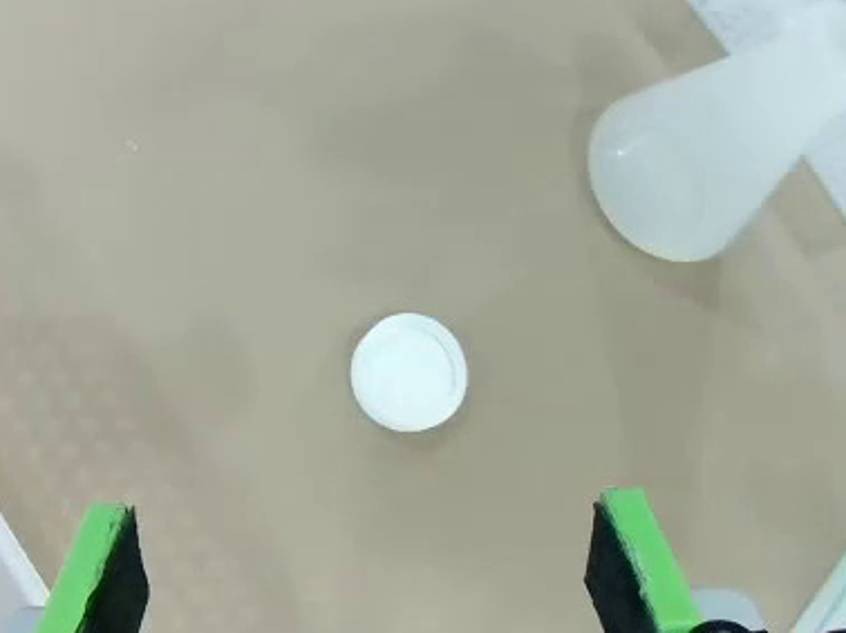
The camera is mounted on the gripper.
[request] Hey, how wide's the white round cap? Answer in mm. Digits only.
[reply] 55
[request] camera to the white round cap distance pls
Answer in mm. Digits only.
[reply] 364
